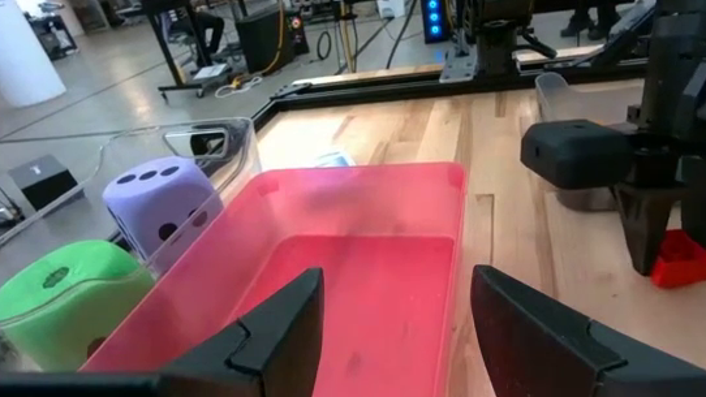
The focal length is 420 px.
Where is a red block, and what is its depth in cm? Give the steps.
Location: (681, 258)
Edge pixels: (675, 287), (692, 239)
Size in the image = √((692 − 675)² + (287 − 239)²) = 51 px
Actual size ≈ 3.3 cm
Distance = focal length × actual size / size in the image = 420 × 3.3 / 51 = 27.2 cm
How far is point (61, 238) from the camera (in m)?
0.385
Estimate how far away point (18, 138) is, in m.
4.190
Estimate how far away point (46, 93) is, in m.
4.981
